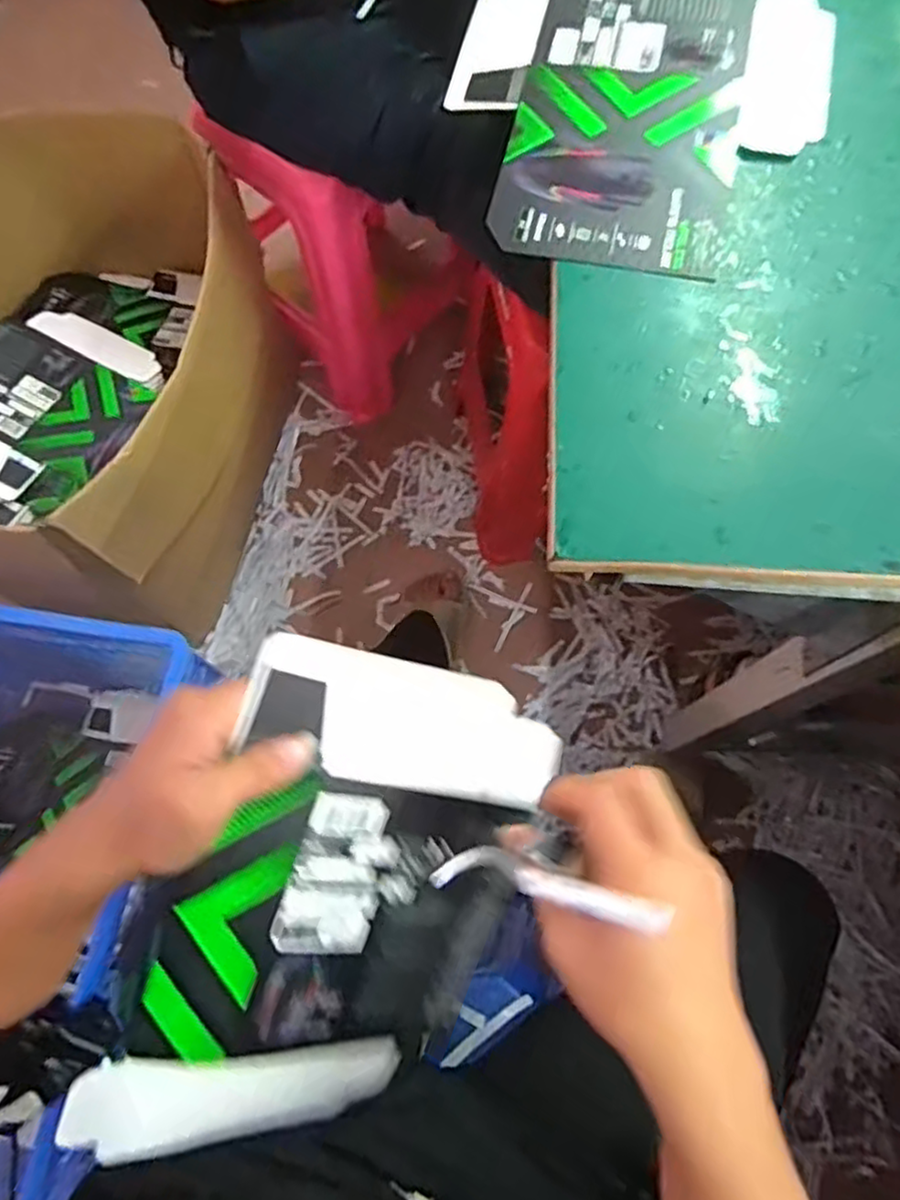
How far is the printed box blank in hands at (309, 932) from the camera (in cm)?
41.7
